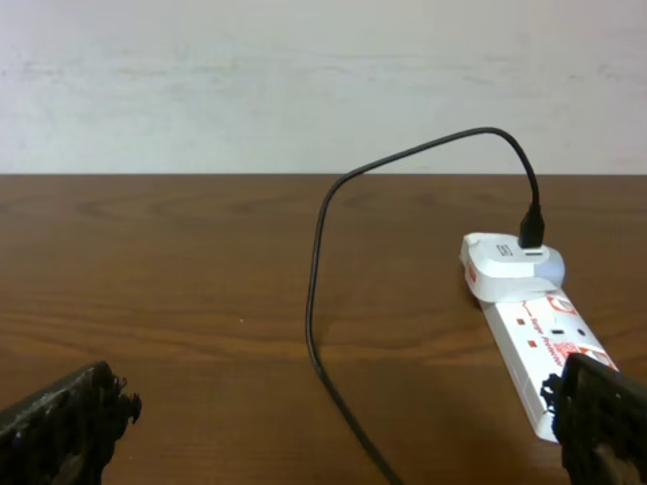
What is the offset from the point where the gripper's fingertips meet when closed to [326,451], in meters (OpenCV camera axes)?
(0.001, 0.089, 0.161)

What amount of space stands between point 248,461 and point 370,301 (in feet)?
0.55

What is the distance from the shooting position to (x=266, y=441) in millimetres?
263

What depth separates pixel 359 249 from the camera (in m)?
0.45

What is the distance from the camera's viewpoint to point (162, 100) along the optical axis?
574mm

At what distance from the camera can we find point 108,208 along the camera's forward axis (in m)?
0.54

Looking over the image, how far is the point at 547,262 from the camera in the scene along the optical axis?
0.33 metres

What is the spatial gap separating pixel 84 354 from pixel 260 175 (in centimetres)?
35.2

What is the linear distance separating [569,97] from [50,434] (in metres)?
0.64

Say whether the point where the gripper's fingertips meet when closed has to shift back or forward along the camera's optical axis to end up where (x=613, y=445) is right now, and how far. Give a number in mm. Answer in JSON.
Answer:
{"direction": "back", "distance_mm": 23}

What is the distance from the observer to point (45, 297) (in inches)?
15.45

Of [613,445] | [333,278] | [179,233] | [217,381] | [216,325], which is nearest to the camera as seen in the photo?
[613,445]

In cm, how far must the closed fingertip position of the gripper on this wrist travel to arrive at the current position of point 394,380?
22.1

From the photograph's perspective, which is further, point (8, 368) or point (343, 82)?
point (343, 82)

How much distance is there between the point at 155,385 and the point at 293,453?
0.365ft

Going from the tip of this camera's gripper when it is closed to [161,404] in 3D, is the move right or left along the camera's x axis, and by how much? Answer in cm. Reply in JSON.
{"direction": "left", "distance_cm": 10.8}

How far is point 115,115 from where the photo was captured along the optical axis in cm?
58.7

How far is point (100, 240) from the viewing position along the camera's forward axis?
477 mm

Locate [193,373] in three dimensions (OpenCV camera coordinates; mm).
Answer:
(-92, 93, 310)

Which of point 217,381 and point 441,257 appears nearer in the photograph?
point 217,381

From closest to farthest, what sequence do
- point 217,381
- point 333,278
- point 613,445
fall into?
point 613,445 → point 217,381 → point 333,278

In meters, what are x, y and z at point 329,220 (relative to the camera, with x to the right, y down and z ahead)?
(0.007, -0.026, 0.504)

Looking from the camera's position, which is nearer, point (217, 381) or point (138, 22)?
point (217, 381)

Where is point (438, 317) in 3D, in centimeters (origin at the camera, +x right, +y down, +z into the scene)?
(9.5, 6.1, 35.8)

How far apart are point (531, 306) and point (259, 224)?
11.57 inches

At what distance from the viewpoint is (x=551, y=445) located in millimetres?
256

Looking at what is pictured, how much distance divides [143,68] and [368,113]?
29.3 cm
